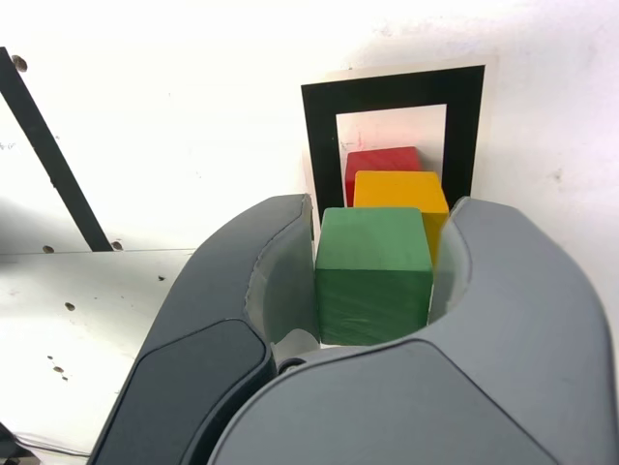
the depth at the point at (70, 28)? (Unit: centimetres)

20.9

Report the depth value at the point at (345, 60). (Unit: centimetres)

20.1

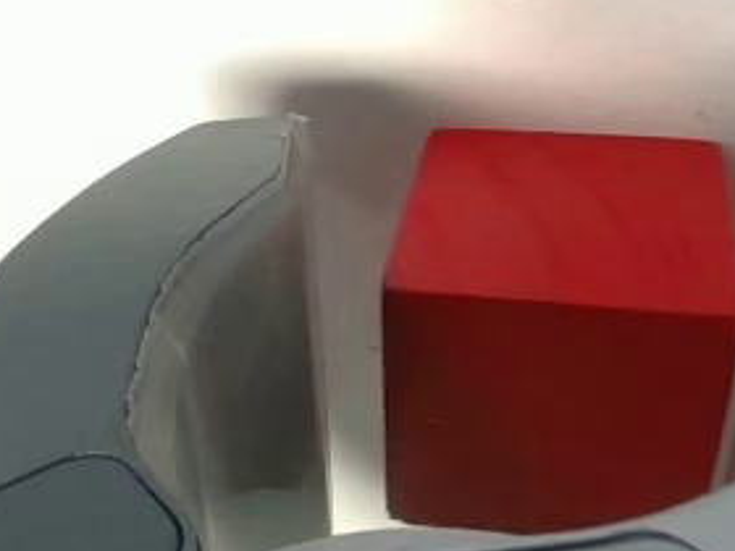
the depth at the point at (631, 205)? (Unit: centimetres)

12.8

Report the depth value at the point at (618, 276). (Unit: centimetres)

11.7

